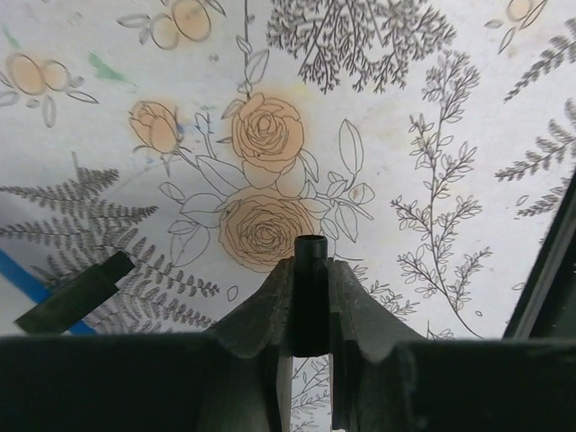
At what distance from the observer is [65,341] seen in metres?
0.035

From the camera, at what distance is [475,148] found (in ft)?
0.442

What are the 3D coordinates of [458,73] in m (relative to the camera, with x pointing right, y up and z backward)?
(0.057, 0.047, -0.124)

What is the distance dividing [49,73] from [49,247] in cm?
7.3

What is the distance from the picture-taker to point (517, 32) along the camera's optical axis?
0.116m

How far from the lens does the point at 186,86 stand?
135 millimetres

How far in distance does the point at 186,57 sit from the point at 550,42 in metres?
0.118

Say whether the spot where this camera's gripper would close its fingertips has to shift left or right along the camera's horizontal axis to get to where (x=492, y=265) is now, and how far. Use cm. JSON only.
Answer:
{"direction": "right", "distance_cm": 7.6}

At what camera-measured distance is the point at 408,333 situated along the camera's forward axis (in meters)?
0.076

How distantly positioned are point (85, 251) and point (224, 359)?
0.152 metres

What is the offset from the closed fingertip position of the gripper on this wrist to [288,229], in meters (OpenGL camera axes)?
(-0.011, 0.015, -0.009)

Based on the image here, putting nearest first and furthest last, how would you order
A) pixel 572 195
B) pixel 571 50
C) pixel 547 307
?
pixel 571 50 → pixel 572 195 → pixel 547 307

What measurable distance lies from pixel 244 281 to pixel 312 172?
0.196 feet

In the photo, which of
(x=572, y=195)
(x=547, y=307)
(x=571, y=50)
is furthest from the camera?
(x=547, y=307)

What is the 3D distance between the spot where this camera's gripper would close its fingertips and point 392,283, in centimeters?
4.0

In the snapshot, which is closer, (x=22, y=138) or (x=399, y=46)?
(x=399, y=46)

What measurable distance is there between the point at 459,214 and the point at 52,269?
175 mm

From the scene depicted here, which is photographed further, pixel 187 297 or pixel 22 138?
pixel 187 297

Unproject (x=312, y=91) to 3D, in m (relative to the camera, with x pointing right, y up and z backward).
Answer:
(0.009, 0.042, -0.131)

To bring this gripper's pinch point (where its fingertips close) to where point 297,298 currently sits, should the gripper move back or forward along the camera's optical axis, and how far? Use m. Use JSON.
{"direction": "back", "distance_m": 0.029}

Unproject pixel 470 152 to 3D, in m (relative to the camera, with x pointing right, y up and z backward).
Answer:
(0.066, 0.023, -0.135)

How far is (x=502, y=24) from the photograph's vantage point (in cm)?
11.6

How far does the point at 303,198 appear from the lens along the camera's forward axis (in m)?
0.151

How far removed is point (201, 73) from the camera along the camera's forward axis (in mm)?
132

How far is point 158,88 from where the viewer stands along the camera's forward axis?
13.6 cm

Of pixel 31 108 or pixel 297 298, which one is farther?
pixel 31 108

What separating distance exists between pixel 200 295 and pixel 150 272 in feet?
0.077
